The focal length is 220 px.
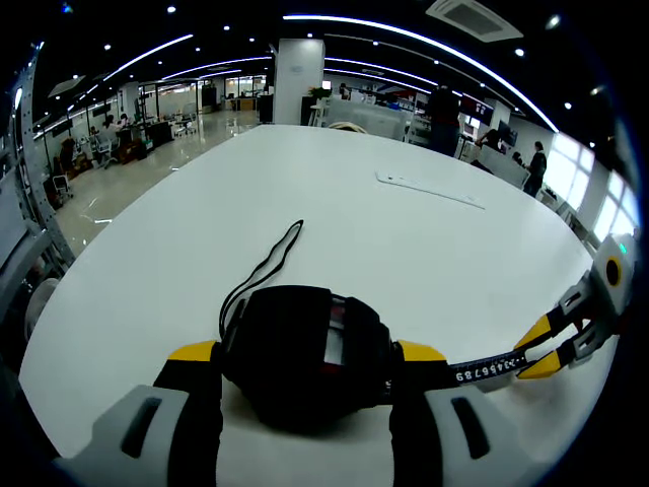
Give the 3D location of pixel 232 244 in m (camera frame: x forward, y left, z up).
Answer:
(0.225, 0.093, 0.000)

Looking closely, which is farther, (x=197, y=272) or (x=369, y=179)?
(x=369, y=179)

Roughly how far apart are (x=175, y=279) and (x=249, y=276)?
80mm

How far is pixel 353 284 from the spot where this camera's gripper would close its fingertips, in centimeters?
9.0

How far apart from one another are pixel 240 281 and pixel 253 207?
13.2 centimetres

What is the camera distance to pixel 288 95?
3.999 metres

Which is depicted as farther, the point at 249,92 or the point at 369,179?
the point at 249,92

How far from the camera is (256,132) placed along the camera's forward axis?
2.345 ft

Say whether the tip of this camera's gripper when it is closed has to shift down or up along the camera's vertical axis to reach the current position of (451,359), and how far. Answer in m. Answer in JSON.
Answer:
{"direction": "down", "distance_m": 0.041}

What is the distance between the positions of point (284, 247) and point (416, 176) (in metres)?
0.416

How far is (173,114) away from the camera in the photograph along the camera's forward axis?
3.798m

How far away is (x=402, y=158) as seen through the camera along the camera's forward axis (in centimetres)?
58.5

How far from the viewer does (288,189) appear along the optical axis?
0.336m

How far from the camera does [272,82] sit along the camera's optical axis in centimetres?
409.8

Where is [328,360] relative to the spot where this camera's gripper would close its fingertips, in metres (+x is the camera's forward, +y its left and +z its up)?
(-0.048, -0.001, 0.017)

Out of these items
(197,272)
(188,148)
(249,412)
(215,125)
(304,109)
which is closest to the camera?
(249,412)

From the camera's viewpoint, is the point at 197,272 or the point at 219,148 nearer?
the point at 197,272

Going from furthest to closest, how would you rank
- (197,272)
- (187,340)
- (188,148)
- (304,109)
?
(304,109), (188,148), (197,272), (187,340)

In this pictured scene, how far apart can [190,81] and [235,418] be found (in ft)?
22.534

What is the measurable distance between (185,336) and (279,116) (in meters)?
5.203

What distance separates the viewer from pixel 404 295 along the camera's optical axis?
0.621ft

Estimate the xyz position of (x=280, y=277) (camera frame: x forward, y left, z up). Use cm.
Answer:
(19.6, 3.3, -3.1)

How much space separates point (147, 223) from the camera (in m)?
0.239

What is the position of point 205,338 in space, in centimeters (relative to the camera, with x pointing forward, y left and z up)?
(13.8, 8.6, -7.4)

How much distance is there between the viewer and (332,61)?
4.299m

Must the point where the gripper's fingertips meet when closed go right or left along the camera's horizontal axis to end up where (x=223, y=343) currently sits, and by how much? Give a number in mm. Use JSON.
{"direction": "left", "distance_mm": 48}

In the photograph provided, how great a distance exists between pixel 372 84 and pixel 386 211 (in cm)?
641.0
